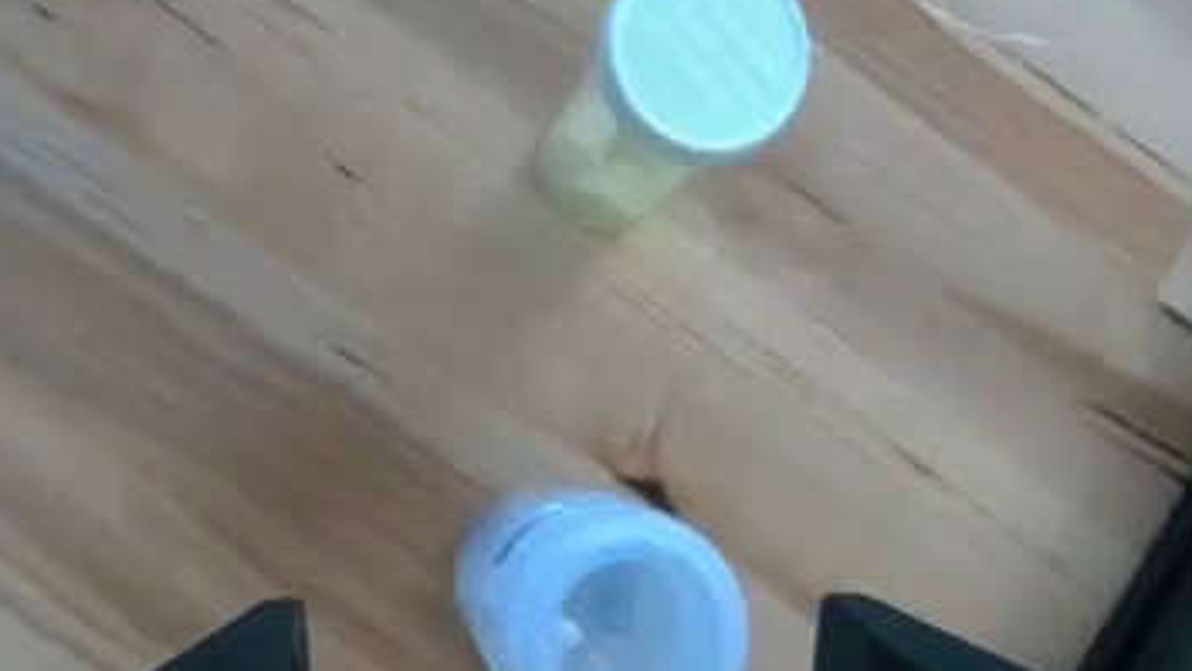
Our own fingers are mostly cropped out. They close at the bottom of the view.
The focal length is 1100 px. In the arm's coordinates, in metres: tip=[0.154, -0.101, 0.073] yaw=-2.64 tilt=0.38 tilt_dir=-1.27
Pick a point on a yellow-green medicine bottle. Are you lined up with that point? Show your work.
Yellow-green medicine bottle: pixel (692, 93)
Where the gripper would land: (544, 604)
Gap right in the image ~ 0.019 m
Gap up in the image ~ 0.065 m
Image right, in the arm's axes = (cos(yaw), sin(yaw)) = (cos(-2.64), sin(-2.64)) = (-0.877, -0.481)
Image up, in the arm's axes = (-sin(yaw), cos(yaw)) = (0.481, -0.877)
Move = gap right * image right + gap up * image up = 0.019 * (-0.877, -0.481) + 0.065 * (0.481, -0.877) = (0.015, -0.066) m
Target = tip + move = (0.154, -0.101) + (0.015, -0.066) = (0.169, -0.167) m
Distance to move = sqrt(0.015**2 + (-0.066)**2) = 0.068 m
Lined up (within 0.02 m)? 0.068 >= 0.02, so no
